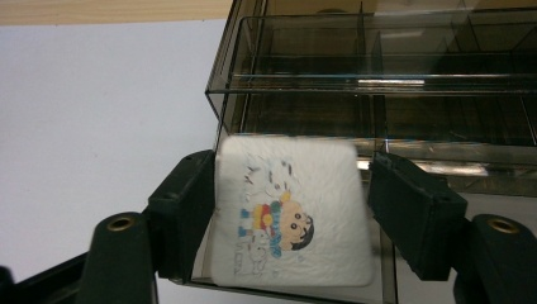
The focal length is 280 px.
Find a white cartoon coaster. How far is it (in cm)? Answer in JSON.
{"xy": [289, 234], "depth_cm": 8.5}
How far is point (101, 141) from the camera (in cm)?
25.1
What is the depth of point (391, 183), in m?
0.082
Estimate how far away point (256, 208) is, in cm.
8.8
